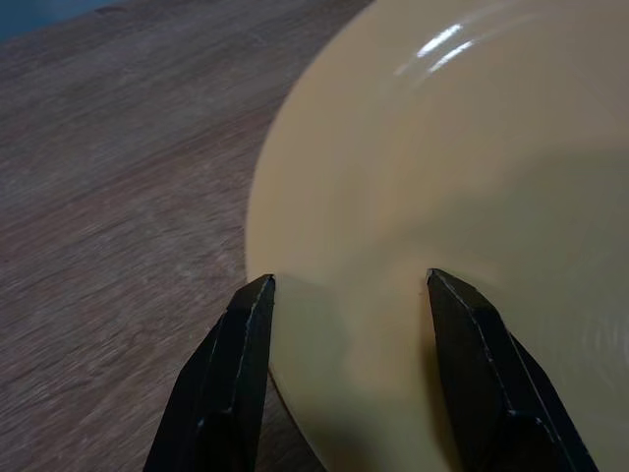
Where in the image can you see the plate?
[442,147]

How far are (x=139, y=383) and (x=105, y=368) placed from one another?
0.012m

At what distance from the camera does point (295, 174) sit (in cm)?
11.9

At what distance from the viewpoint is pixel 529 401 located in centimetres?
6.7

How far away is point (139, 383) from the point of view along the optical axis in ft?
0.357

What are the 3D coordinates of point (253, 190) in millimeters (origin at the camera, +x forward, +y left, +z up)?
(118, 19, 13)

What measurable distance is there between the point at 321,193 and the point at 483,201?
0.046 m

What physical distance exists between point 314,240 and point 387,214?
0.023 metres

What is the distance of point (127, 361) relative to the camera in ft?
0.368

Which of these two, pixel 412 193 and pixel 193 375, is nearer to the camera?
pixel 193 375

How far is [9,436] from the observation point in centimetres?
10.2

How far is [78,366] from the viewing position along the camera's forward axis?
11.2 cm

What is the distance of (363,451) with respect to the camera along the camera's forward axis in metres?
0.085

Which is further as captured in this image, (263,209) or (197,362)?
(263,209)

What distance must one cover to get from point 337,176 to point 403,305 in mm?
42

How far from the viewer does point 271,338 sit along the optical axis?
9.8 centimetres

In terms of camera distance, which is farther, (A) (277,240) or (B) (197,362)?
(A) (277,240)

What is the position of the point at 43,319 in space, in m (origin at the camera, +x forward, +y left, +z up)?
(0.121, 0.084, -0.026)
